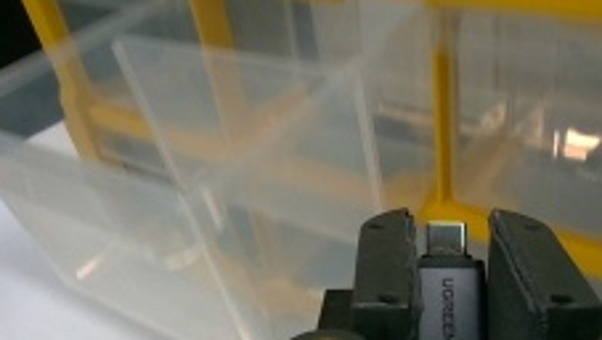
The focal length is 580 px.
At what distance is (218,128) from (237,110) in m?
0.017

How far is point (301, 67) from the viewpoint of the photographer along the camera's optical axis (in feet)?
0.614

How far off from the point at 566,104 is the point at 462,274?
4.79 inches

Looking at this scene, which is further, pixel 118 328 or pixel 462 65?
pixel 118 328

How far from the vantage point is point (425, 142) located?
0.746ft

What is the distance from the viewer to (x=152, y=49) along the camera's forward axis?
23.0 cm

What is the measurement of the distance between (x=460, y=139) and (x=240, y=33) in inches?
4.37

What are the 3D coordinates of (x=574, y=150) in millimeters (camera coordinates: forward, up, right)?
(187, 7, 94)

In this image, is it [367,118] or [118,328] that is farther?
[118,328]

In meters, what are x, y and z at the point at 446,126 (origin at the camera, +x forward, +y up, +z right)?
(0.217, 0.017, 0.056)

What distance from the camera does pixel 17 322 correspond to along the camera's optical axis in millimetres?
406

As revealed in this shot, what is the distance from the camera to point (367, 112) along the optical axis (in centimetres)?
17.9

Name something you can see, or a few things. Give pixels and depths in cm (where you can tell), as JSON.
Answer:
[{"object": "small grey USB adapter", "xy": [449, 304], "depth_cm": 8.4}, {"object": "clear drawer", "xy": [104, 195]}]

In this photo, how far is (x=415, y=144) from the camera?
9.03 inches

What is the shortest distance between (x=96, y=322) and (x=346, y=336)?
1.164ft

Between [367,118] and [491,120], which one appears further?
[491,120]

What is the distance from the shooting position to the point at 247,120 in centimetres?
22.0

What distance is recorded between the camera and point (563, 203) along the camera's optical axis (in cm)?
19.9
